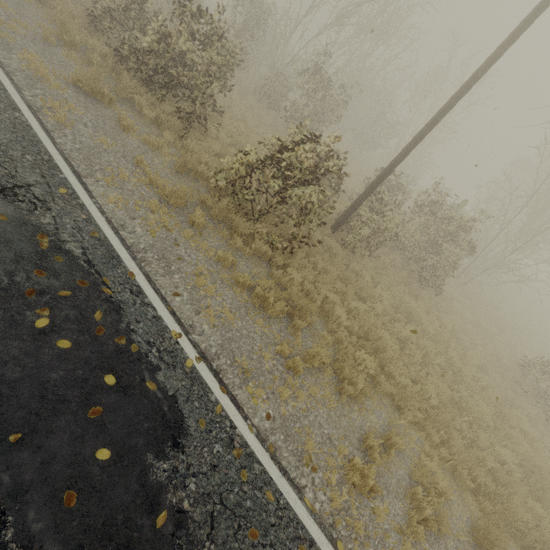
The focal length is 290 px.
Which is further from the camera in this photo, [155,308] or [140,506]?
[155,308]

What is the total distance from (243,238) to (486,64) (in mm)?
7712

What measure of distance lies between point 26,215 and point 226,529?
5226mm

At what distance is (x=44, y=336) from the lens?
357cm

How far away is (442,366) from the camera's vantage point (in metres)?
9.60

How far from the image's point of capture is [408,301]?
10410 mm

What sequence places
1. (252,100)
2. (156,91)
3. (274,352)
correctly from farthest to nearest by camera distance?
(252,100)
(156,91)
(274,352)

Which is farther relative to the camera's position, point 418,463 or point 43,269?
point 418,463

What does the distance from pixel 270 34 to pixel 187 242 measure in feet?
88.6

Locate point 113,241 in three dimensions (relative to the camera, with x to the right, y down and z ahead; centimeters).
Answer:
(-289, -61, 514)

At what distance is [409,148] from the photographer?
873 centimetres

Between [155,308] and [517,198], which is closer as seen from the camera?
[155,308]

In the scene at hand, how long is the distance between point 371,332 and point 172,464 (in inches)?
239

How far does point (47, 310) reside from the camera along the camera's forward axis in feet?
12.3

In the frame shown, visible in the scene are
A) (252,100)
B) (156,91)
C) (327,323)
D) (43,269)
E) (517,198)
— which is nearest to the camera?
(43,269)

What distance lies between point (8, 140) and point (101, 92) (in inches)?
153

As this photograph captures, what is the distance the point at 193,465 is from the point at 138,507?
0.70 m

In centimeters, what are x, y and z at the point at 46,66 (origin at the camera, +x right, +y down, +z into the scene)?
(-622, -568, 773)

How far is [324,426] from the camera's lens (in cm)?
537

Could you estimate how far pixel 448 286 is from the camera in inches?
621

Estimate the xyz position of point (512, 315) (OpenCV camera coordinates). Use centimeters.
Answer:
(1463, 251, 1778)

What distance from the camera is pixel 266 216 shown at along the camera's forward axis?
8.51 m

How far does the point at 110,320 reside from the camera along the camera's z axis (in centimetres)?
417
